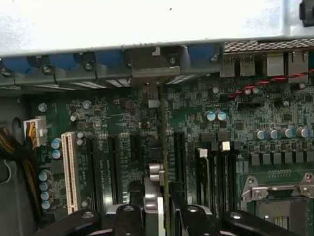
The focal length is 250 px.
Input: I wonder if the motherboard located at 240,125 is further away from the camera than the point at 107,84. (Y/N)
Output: Y
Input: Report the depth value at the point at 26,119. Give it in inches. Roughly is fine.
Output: 9 in
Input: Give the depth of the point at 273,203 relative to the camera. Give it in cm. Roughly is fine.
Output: 24 cm
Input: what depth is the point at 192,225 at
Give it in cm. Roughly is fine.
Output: 9 cm
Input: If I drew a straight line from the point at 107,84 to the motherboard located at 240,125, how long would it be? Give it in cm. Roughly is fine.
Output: 14 cm
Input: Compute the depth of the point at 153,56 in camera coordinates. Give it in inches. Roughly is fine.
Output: 5 in
